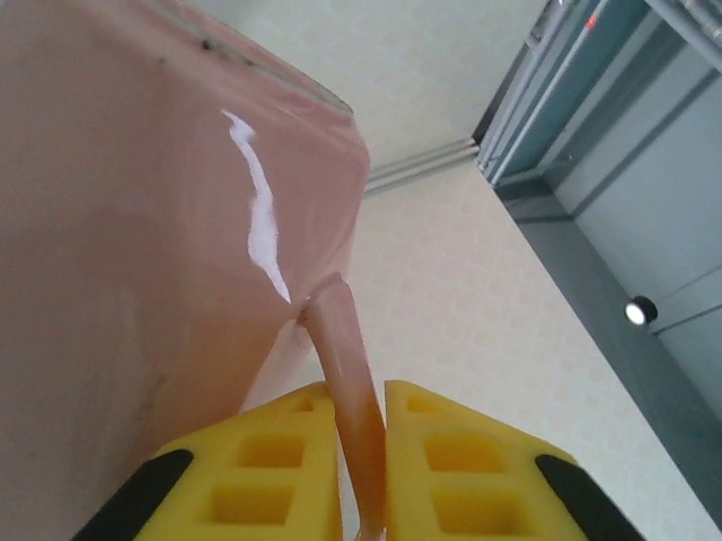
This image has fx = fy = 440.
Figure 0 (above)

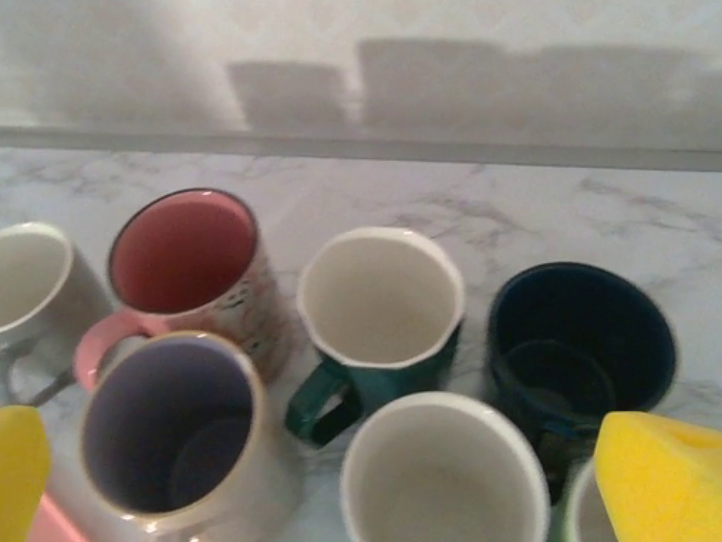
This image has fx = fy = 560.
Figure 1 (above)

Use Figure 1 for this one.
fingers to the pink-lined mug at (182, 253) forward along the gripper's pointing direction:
24.0 centimeters
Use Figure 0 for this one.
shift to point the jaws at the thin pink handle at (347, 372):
left 0.3 centimeters / up 1.9 centimeters
